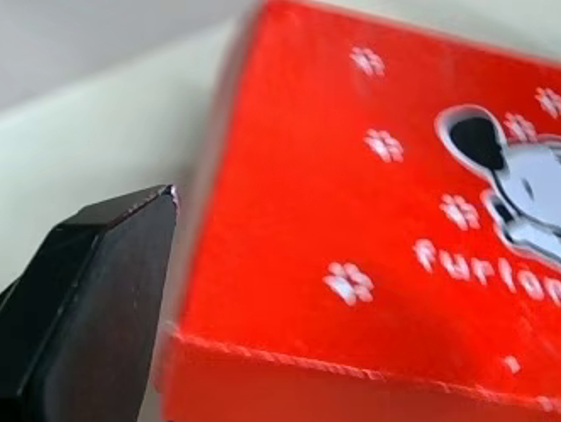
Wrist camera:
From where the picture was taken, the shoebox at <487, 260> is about 154 millimeters away.
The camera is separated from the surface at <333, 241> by 152 millimeters.
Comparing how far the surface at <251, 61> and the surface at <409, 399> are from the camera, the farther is the surface at <251, 61>.
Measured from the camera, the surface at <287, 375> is 132 millimeters away.
